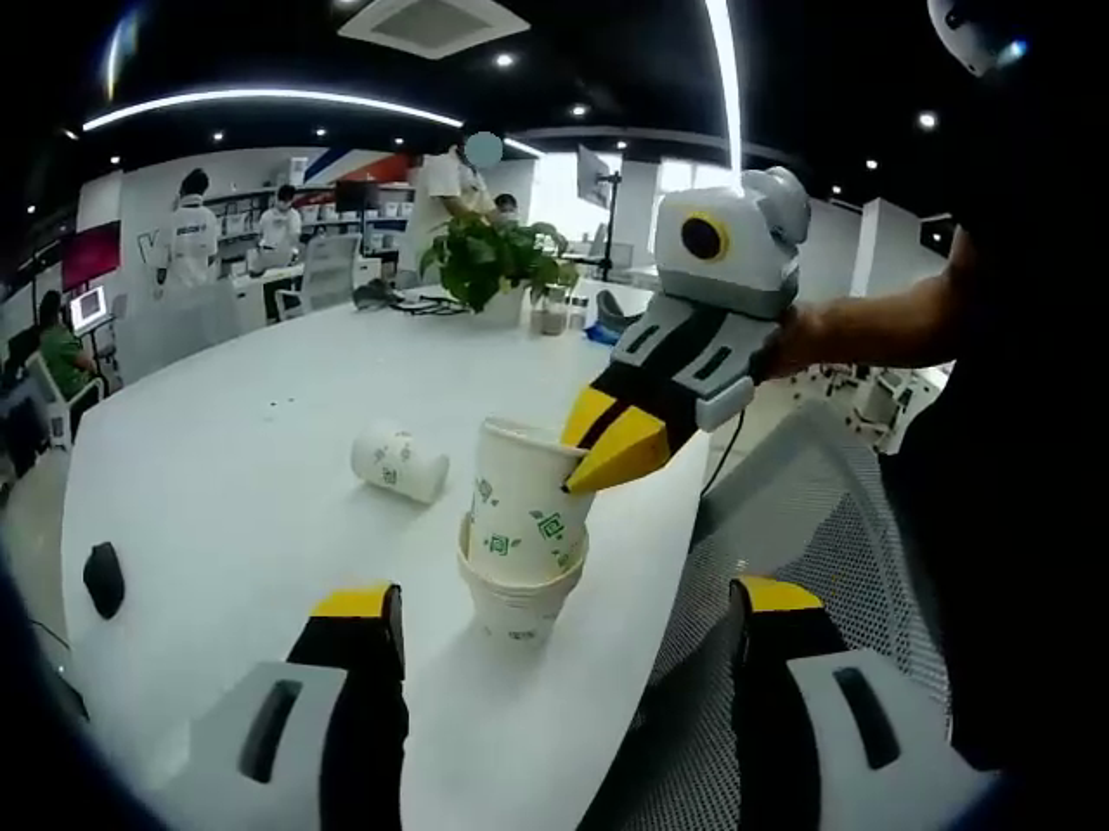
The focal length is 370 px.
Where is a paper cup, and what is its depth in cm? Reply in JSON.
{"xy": [529, 527], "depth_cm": 16.3}
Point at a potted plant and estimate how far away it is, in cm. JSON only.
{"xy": [487, 260], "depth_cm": 75.7}
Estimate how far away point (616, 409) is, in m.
0.170
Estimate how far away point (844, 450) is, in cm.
23.5
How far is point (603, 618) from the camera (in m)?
0.253
